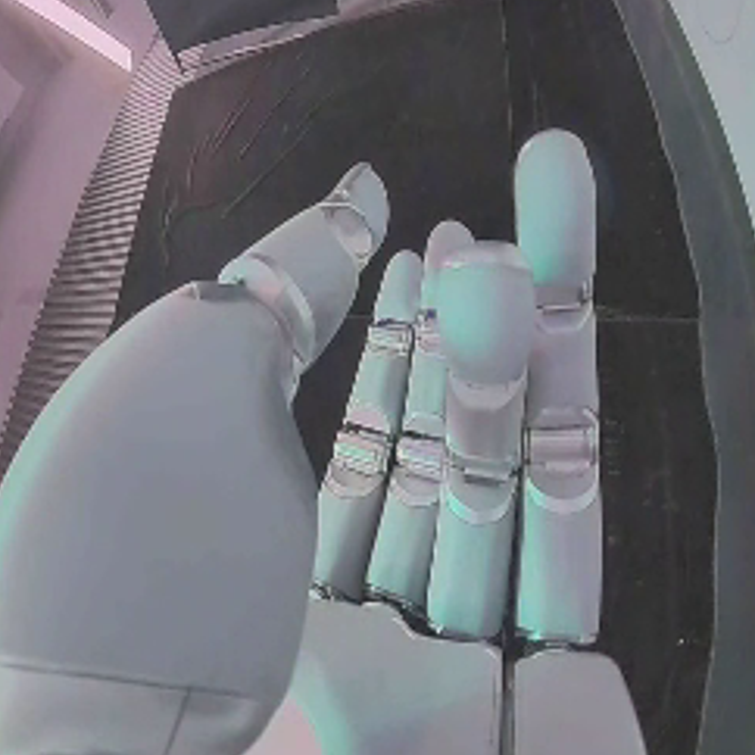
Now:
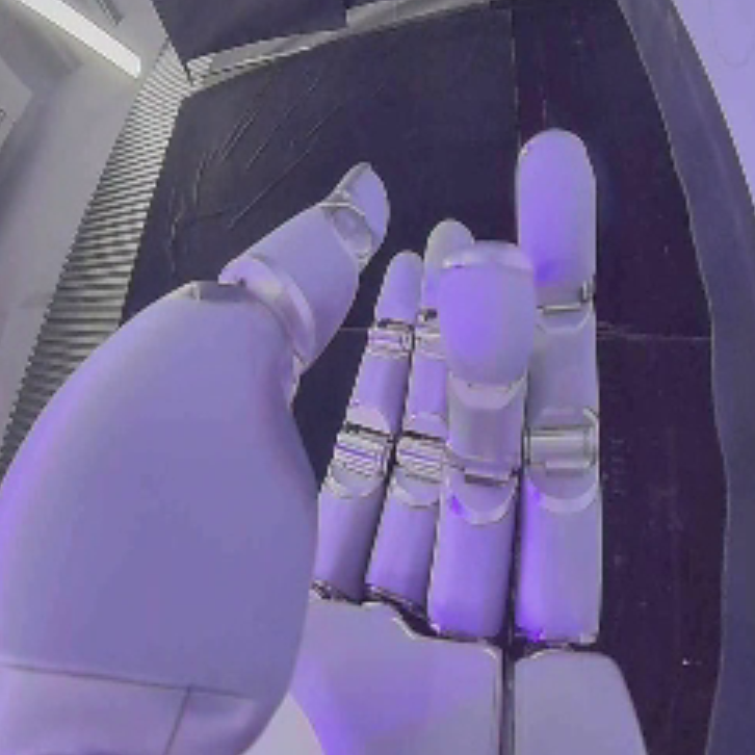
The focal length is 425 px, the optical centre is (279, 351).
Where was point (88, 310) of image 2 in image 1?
[83, 304]
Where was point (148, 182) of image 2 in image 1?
[141, 174]
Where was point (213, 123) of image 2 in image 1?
[205, 113]
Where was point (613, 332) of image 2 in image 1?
[606, 315]
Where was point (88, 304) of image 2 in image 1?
[83, 298]
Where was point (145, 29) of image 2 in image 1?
[135, 21]
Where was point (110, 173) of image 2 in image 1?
[103, 166]
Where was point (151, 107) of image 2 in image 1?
[143, 99]
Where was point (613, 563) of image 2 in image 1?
[608, 543]
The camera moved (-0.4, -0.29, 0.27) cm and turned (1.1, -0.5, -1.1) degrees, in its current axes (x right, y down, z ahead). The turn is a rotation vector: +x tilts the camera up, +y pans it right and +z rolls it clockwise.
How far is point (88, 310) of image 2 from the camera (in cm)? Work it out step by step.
Match in image 1: (83, 304)
Lens distortion: too large to triangulate
Depth ≈ 131.6 cm
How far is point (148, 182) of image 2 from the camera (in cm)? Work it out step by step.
Match in image 1: (141, 174)
Lens distortion: too large to triangulate
Depth ≈ 139.0 cm
